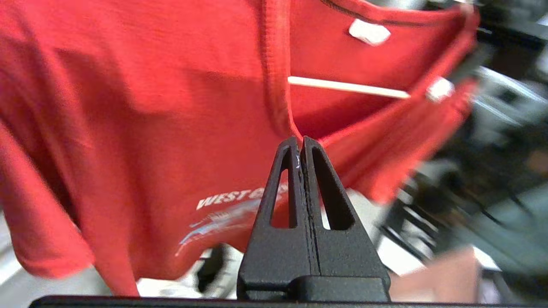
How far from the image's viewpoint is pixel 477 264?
0.27 m

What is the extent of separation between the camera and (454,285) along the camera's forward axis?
271 mm

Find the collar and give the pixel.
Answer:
[275,85]
